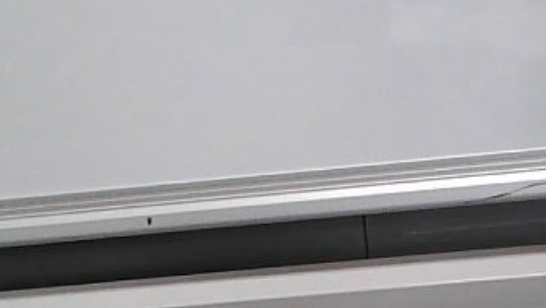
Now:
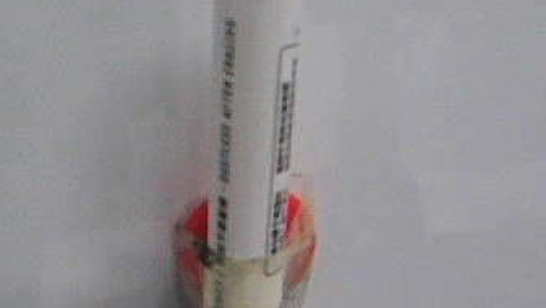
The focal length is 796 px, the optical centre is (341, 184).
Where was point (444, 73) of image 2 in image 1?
out of view
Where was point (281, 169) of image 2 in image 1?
out of view
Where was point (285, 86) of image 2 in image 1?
out of view
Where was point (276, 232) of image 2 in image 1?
out of view
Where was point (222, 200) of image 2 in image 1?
out of view
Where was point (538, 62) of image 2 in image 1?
out of view
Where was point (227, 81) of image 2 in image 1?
out of view
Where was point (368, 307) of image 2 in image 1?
out of view
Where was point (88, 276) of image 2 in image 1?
out of view
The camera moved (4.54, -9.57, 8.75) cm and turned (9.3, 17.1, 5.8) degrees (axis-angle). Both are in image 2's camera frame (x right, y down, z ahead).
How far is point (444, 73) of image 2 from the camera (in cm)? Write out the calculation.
Same point in image 1: out of view, so can't triangulate
Estimated depth ≈ 18.7 cm
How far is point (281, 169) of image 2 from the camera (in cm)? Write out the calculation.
Same point in image 1: out of view, so can't triangulate
Estimated depth ≈ 15.0 cm
